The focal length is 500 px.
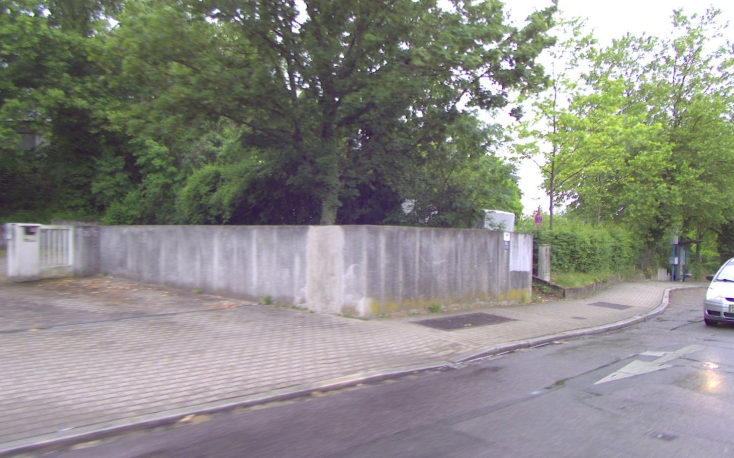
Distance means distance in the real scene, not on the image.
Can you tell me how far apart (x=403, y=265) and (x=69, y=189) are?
22.9 metres

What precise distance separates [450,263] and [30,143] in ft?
115

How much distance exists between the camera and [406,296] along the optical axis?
33.2ft

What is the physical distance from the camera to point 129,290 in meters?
10.3

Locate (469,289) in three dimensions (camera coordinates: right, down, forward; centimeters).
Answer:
(235, 135, 1157)

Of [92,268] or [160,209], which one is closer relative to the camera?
[92,268]

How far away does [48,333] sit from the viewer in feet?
22.2

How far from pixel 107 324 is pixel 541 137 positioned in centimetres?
1707

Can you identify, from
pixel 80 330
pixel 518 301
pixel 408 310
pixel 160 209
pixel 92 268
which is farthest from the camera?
pixel 160 209

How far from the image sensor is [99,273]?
11.7 m

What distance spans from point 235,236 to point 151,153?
1521 cm

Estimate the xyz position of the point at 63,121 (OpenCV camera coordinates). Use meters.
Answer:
(-15.24, -5.20, 24.49)

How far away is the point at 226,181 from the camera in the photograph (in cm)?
1932

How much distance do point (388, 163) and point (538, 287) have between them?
5861mm

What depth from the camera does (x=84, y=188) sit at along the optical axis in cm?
2619

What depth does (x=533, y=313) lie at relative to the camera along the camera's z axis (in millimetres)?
10946

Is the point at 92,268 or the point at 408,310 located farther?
the point at 92,268

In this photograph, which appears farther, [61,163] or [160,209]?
[61,163]

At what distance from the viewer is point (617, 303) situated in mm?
13883

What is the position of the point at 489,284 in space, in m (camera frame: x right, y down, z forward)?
(2.94, 1.30, 12.12)

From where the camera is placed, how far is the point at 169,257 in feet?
36.2

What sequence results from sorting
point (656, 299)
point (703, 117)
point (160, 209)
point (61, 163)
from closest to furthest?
point (656, 299) < point (160, 209) < point (61, 163) < point (703, 117)

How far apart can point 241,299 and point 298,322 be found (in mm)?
2438
